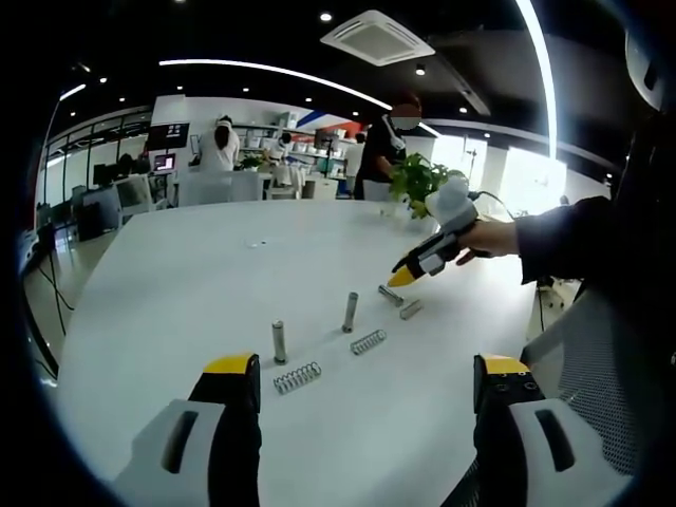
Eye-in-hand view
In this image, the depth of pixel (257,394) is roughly 8.5 cm.
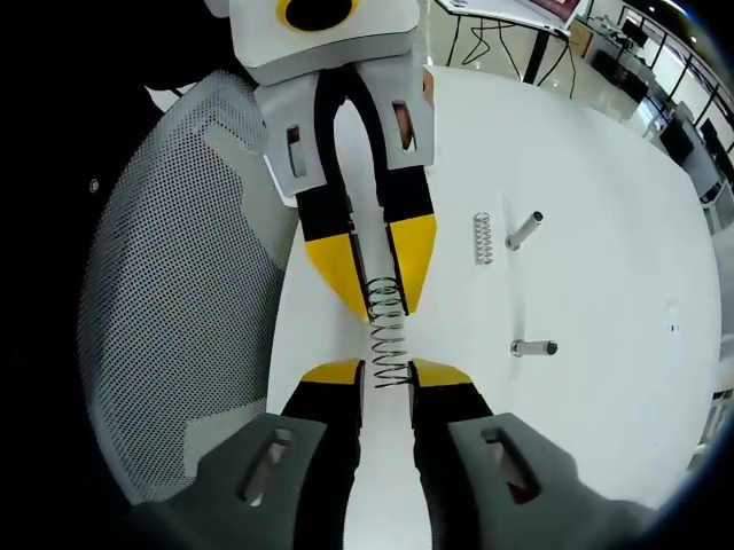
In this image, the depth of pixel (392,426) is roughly 17.4 cm.
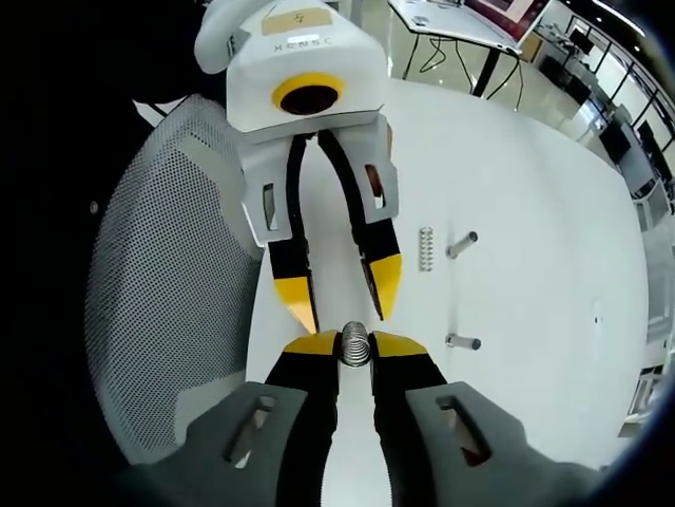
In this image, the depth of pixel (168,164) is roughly 15.9 cm.
